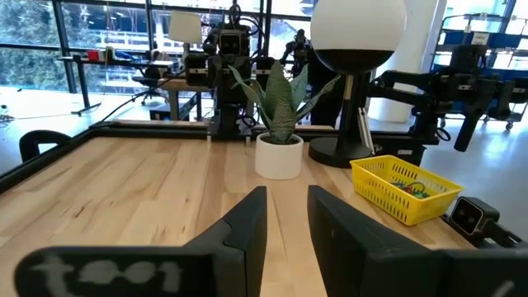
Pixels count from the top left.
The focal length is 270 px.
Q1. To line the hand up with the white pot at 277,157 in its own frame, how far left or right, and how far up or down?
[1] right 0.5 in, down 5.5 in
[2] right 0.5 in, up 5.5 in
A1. [1]

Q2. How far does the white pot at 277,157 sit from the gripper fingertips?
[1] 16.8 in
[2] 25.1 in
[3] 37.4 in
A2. [1]

